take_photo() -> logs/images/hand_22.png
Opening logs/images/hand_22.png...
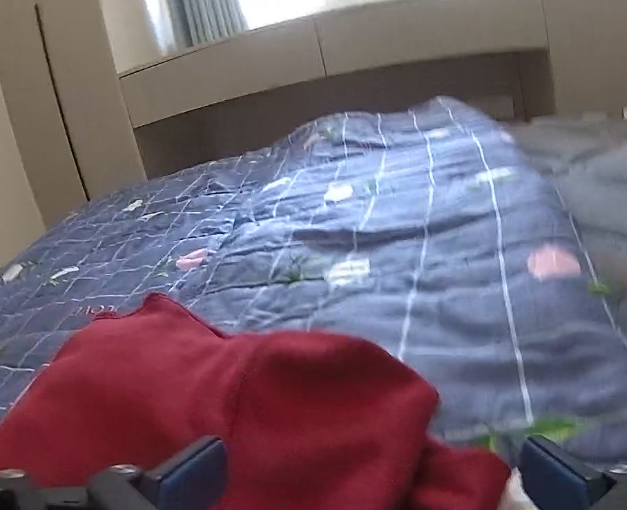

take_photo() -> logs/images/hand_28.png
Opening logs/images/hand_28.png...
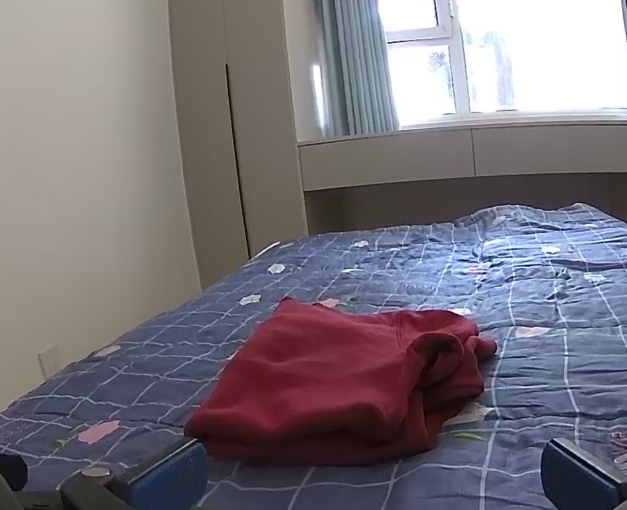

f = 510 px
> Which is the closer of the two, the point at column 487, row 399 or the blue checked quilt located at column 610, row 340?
the point at column 487, row 399
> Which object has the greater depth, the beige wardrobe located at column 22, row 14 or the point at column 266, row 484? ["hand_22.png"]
the beige wardrobe located at column 22, row 14
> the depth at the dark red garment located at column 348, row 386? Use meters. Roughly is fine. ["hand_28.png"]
0.4 m
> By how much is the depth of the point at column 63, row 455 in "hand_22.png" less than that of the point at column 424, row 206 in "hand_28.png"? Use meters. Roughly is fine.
2.0 m
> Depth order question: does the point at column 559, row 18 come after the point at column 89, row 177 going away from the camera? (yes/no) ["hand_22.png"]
no
